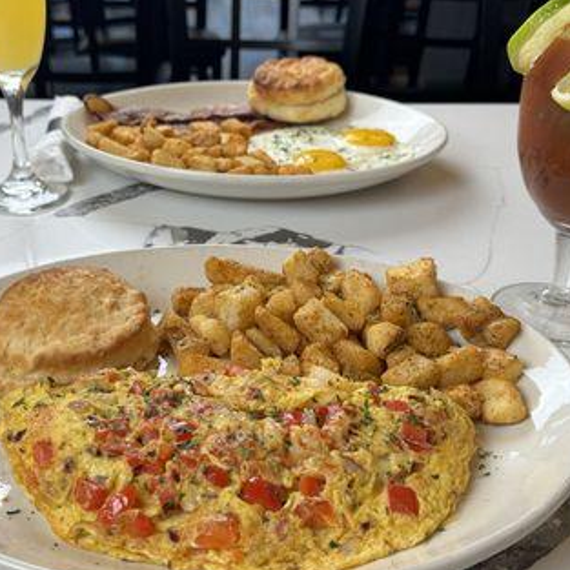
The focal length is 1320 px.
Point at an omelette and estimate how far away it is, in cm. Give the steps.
Location: (237, 467)
Edge pixels: (8, 456), (467, 478)
Size in the image = √((467 - 8)² + (478 - 456)²) = 460 px
Physical size ≈ 19.1 cm
Depth = focal length · physical size / size in the image = 1320 · 19.1 / 460 = 54.8 cm
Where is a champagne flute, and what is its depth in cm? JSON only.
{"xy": [10, 35], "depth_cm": 84.5}
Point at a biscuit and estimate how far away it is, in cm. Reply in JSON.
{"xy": [64, 328], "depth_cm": 63.1}
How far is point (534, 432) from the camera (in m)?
0.595
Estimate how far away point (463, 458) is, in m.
0.572
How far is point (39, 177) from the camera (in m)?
0.862
